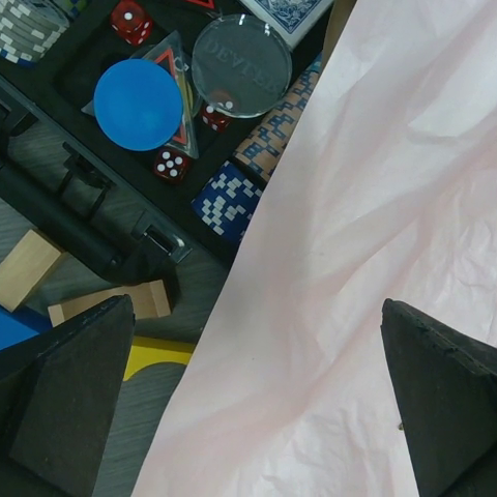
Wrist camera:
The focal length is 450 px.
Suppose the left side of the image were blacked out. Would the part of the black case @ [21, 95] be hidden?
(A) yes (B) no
A
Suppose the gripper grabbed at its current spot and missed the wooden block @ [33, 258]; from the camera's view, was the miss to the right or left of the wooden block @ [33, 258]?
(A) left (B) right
B
